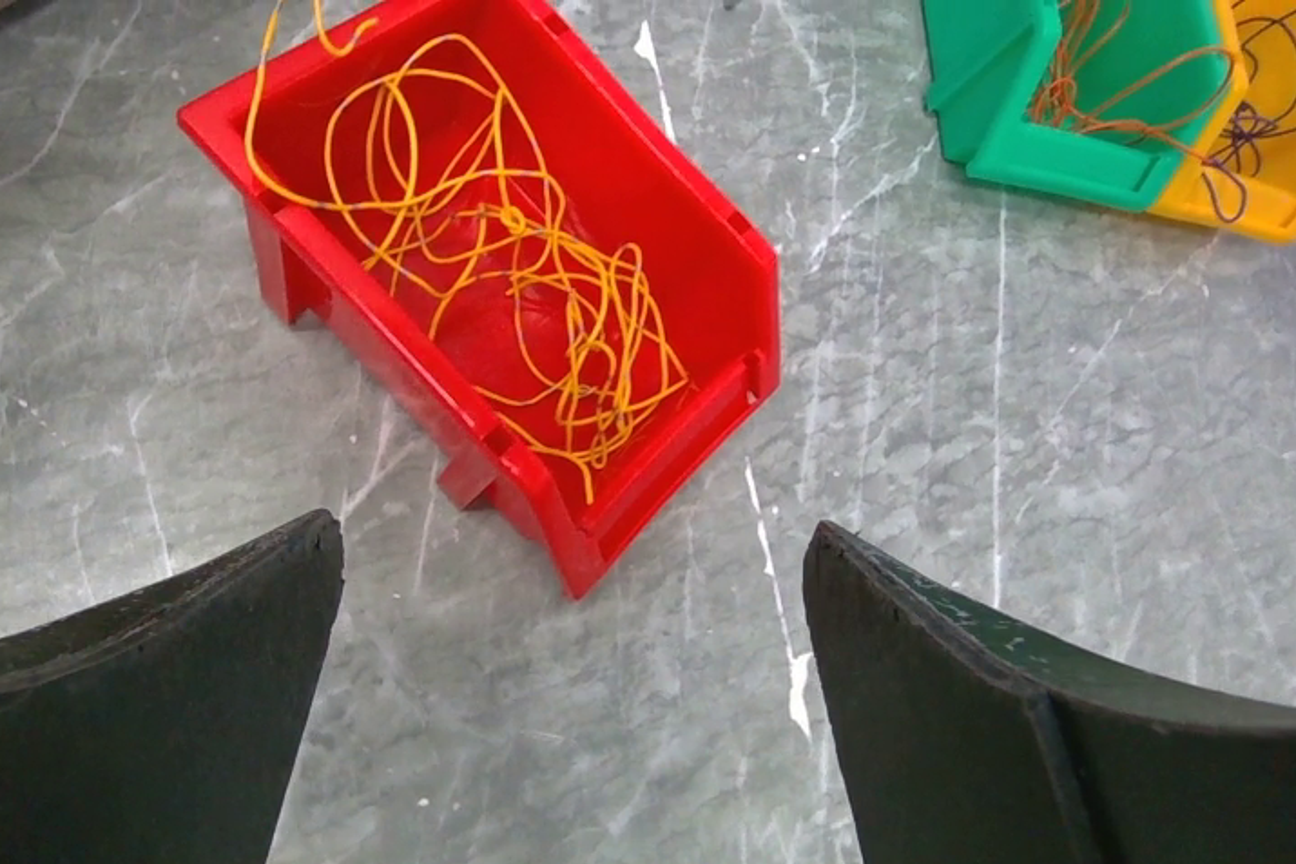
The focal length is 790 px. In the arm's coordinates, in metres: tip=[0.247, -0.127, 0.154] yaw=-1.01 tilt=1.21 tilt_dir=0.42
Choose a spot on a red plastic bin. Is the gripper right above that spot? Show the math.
Red plastic bin: at (642, 194)
Going straight down, the gripper lands at: (448, 599)
Gap right in the image: about 0.048 m
Gap up in the image: about 0.134 m
Image right, in the arm's axes = (cos(yaw), sin(yaw)) = (cos(-1.01), sin(-1.01)) = (0.532, -0.847)
Image up, in the arm's axes = (-sin(yaw), cos(yaw)) = (0.847, 0.532)
Move = gap right * image right + gap up * image up = 0.048 * (0.532, -0.847) + 0.134 * (0.847, 0.532) = (0.139, 0.031) m
Target = tip + move = (0.247, -0.127) + (0.139, 0.031) = (0.386, -0.096) m
Distance to move = sqrt(0.139^2 + 0.031^2) = 0.142 m
Lined up (within 0.02 m)? 0.142 >= 0.02, so no
